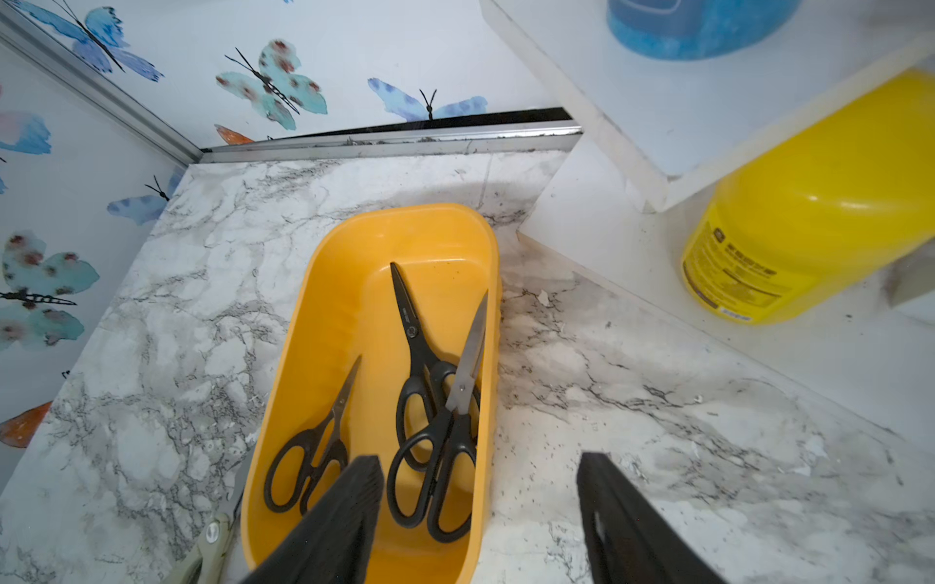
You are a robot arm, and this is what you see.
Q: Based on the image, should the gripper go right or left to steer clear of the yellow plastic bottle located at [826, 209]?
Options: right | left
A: left
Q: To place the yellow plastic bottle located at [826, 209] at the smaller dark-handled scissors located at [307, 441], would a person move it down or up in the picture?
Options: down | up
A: down
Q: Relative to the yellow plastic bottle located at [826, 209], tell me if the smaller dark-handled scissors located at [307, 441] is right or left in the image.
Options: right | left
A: left
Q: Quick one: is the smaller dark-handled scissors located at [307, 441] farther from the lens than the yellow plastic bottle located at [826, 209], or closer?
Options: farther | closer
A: farther
